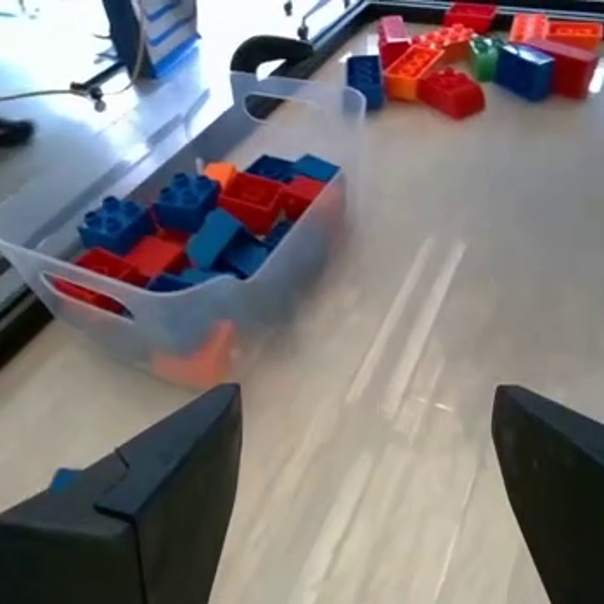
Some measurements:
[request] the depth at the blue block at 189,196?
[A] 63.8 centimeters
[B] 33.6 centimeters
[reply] [B]
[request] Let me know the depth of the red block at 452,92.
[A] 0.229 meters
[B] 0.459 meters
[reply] [B]
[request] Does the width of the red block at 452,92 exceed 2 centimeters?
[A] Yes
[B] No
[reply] [A]
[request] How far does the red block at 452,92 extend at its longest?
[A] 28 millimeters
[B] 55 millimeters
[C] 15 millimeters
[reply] [B]
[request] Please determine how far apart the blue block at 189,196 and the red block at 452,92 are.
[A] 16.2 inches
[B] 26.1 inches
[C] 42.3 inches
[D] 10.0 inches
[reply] [D]
